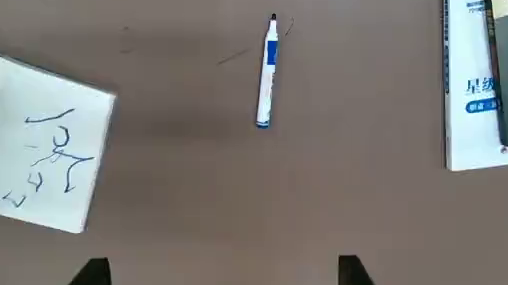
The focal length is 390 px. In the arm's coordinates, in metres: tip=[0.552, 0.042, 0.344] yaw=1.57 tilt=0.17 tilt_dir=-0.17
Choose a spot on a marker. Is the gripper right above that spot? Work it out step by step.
Marker: pixel (266, 76)
Going straight down, the gripper lands at: (250, 89)
Offset right in the picture ≈ 0.019 m
Offset up in the picture ≈ 0.018 m
Picture right, in the arm's axes = (cos(yaw), sin(yaw)) = (cos(1.57), sin(1.57)) = (0.001, 1.000)
Picture up, in the arm's axes = (-sin(yaw), cos(yaw)) = (-1.000, 0.001)
Move = offset right × picture right + offset up × picture up = 0.019 × (0.001, 1.000) + 0.018 × (-1.000, 0.001) = (-0.018, 0.019) m
New position = tip + move = (0.552, 0.042) + (-0.018, 0.019) = (0.534, 0.061) m
Distance to move = √((-0.018)² + 0.019²) = 0.026 m
Lined up (within 0.02 m)? 0.026 ≥ 0.02, so no
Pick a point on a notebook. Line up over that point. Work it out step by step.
Notebook: pixel (18, 146)
Going straight down, the gripper lands at: (250, 89)
Offset right in the picture ≈ -0.301 m
Offset up in the picture ≈ -0.070 m
Picture right, in the arm's axes = (cos(yaw), sin(yaw)) = (cos(1.57), sin(1.57)) = (0.001, 1.000)
Picture up, in the arm's axes = (-sin(yaw), cos(yaw)) = (-1.000, 0.001)
Move = offset right × picture right + offset up × picture up = -0.301 × (0.001, 1.000) + (-0.070) × (-1.000, 0.001) = (0.070, -0.301) m
New position = tip + move = (0.552, 0.042) + (0.070, -0.301) = (0.622, -0.259) m
Distance to move = √(0.070² + (-0.301)²) = 0.309 m
Lined up before moving (within 0.02 m)? 0.309 ≥ 0.02, so no
